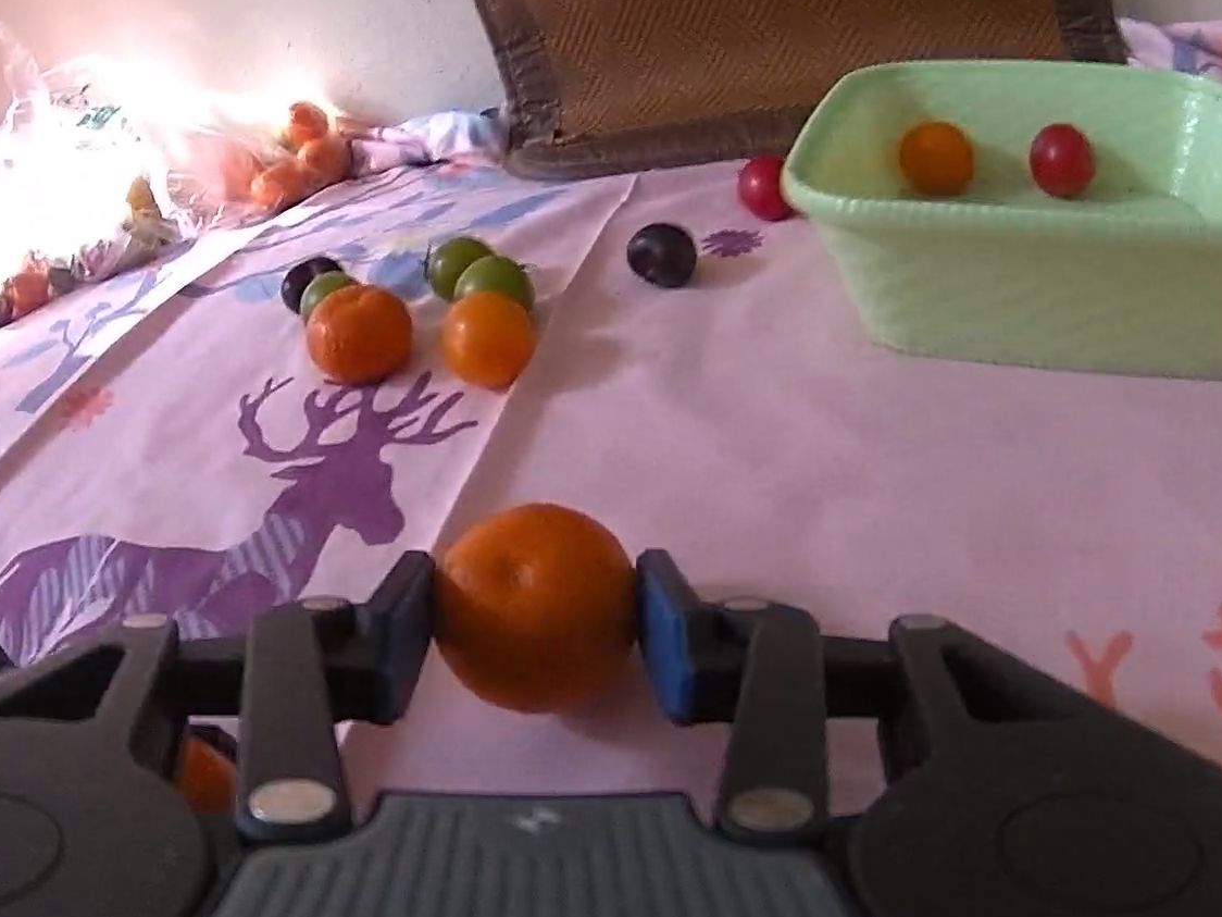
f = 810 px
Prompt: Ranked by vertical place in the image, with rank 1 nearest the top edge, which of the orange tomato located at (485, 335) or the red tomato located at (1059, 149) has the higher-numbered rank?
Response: the orange tomato

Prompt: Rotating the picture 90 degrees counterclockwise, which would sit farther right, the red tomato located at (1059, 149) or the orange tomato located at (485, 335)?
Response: the orange tomato

